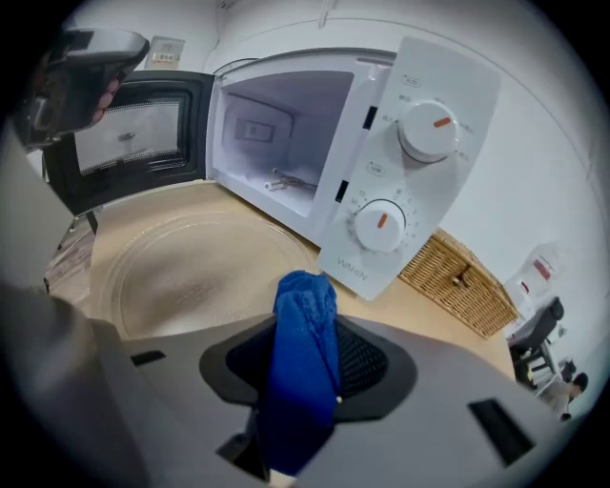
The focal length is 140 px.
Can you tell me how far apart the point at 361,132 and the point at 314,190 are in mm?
223

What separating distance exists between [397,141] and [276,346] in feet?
0.541

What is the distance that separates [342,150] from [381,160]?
0.186ft

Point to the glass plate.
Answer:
[181, 267]

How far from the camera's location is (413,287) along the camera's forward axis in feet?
0.707

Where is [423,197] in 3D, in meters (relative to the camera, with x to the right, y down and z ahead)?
(0.085, -0.034, 0.086)

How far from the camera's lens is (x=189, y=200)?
23.4cm

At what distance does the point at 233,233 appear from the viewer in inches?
7.90

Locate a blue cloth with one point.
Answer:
(303, 373)

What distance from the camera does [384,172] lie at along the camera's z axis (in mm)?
96

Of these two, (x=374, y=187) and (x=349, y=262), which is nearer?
(x=374, y=187)

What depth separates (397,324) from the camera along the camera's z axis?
0.156 m

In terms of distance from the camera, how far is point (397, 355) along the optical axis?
50 millimetres

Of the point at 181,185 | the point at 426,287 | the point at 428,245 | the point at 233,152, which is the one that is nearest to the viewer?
the point at 428,245

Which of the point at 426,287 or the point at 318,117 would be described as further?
the point at 318,117

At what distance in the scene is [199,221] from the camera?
0.650 ft

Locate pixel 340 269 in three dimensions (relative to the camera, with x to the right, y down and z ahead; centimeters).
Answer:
(3.6, 2.8, 15.5)

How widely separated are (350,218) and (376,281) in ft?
0.227

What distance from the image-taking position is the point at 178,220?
7.26 inches
